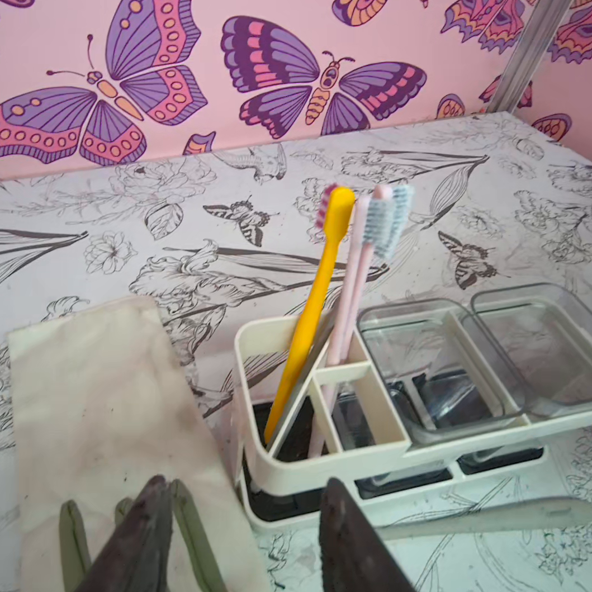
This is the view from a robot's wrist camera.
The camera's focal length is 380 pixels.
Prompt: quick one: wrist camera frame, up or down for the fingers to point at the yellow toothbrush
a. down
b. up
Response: b. up

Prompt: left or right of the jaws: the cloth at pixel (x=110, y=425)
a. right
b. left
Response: b. left

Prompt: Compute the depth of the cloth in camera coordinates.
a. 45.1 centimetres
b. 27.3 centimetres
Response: b. 27.3 centimetres

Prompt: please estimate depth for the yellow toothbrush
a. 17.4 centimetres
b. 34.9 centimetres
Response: a. 17.4 centimetres

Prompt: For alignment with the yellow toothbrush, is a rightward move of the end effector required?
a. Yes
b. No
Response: a. Yes

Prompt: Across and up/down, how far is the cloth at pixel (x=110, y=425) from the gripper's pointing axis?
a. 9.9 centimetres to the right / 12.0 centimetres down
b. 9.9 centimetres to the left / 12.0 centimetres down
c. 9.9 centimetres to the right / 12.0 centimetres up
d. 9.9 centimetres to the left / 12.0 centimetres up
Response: b. 9.9 centimetres to the left / 12.0 centimetres down

